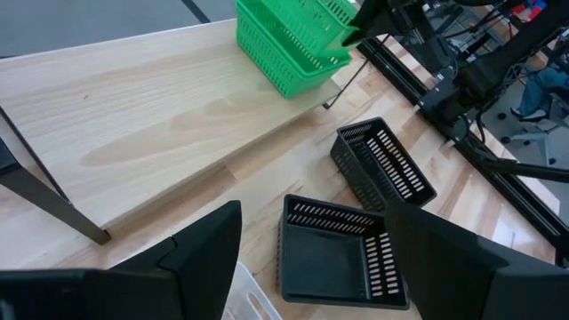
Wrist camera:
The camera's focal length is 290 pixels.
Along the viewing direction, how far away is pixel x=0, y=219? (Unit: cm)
About 25cm
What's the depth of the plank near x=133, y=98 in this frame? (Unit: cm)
About 32cm
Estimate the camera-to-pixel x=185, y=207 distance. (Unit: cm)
About 33cm
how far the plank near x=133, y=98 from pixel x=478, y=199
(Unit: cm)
About 64cm
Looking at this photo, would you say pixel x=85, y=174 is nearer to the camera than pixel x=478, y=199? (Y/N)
Y
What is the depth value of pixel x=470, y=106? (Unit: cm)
About 60cm
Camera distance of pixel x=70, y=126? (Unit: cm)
About 28cm
